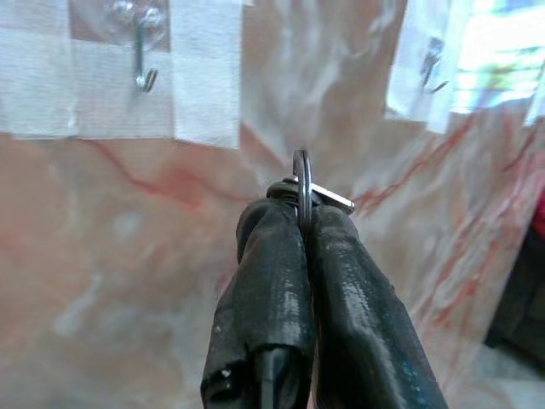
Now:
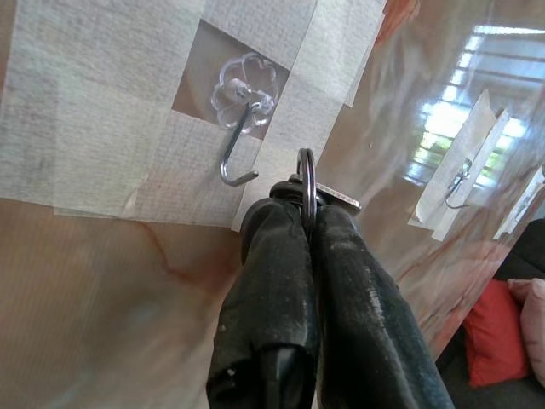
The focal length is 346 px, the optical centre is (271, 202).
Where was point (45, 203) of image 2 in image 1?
[4, 131]
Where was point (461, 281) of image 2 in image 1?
[499, 179]
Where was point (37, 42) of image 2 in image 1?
out of view
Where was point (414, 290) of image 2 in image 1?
[431, 194]
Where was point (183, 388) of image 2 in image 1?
[195, 293]
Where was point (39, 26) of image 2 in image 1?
out of view
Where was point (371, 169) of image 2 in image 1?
[309, 65]
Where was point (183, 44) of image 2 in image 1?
out of view
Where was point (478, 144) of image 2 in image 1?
[440, 20]
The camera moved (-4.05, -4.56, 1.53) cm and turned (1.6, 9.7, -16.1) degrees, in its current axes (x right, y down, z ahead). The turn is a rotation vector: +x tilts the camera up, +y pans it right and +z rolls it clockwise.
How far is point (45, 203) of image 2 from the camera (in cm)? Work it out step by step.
Match in image 1: (4, 131)
Lens distortion: small
Without the rotation = (4, 131) rotated by (-1.6, -9.7, 16.1) degrees = (-65, 40)
Shift in y = 40 - 203 = -163 px
Pixels from centre = 40 - 202 = -162 px
Depth = (focal length × move down - pixels from centre × move ahead) / shift = (346 × (-4.56) - (-162) × 1.53) / (-163) = (-1577.76 - (-247.86)) / (-163) = -1329.9 / (-163) = 8.2 cm
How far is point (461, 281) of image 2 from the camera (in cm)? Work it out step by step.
Match in image 1: (499, 179)
Lens distortion: small
Without the rotation = (499, 179) rotated by (-1.6, -9.7, 16.1) degrees = (420, 241)
Shift in x = 420 - 461 = -41 px
Pixels from centre = 420 - 271 = 149 px
Depth = (focal length × move right - pixels from centre × move ahead) / shift = (346 × (-4.05) - 149 × 1.53) / (-41) = (-1401.3 - 227.97) / (-41) = -1629.27 / (-41) = 39.7 cm
